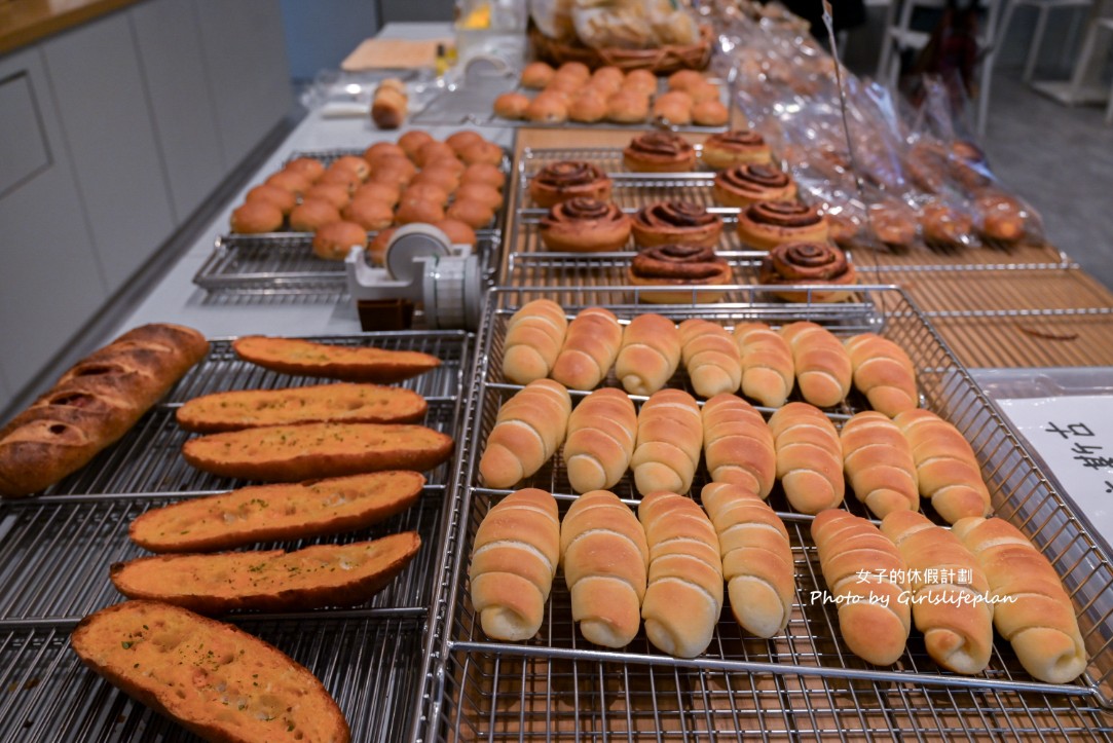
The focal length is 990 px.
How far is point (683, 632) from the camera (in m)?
0.563
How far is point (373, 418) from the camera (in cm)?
76.1
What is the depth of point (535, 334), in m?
0.789
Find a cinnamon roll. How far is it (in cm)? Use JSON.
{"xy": [679, 272], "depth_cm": 93.1}
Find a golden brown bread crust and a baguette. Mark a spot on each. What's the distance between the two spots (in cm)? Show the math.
Golden brown bread crust: pixel (277, 512), depth ≈ 68.1 cm
Baguette: pixel (268, 577), depth ≈ 62.9 cm
Offset in the image plane ≈ 3.5 cm
Depth offset = 68.1 − 62.9 = 5.2 cm
Distance = √(offset in the image plane² + depth offset²) = √(3.5² + 5.2²) = 6.3 cm
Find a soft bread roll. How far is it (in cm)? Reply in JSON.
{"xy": [1028, 598], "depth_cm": 58.3}
